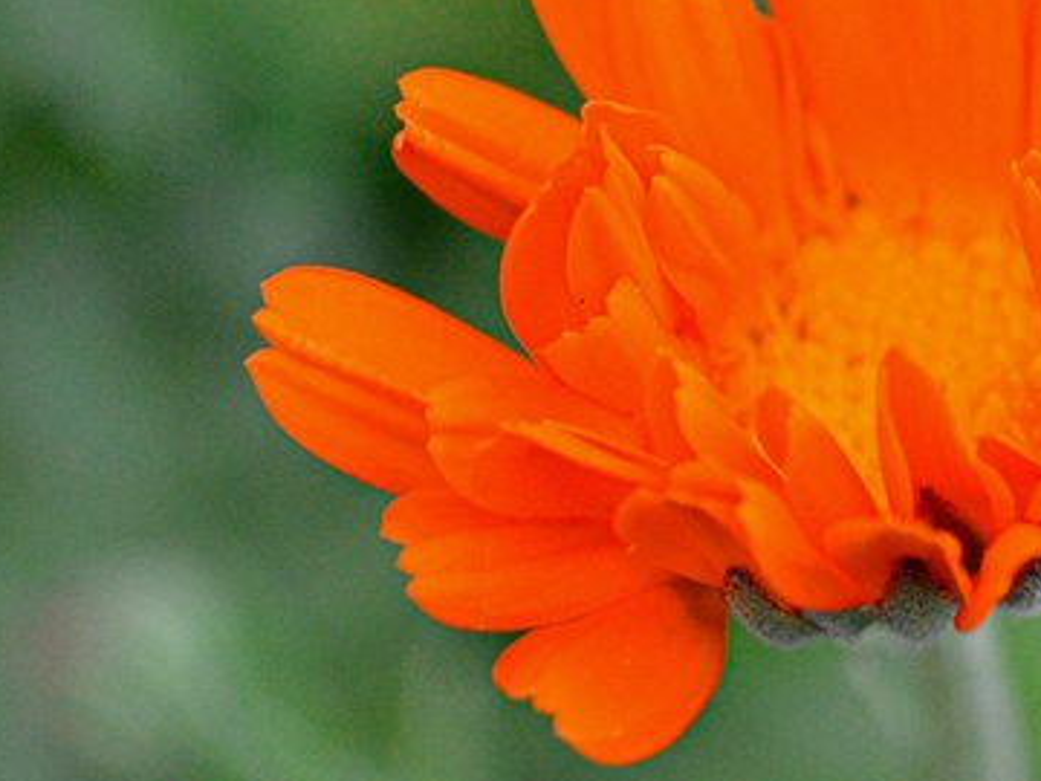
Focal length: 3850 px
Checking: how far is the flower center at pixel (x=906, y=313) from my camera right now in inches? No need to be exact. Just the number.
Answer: 8
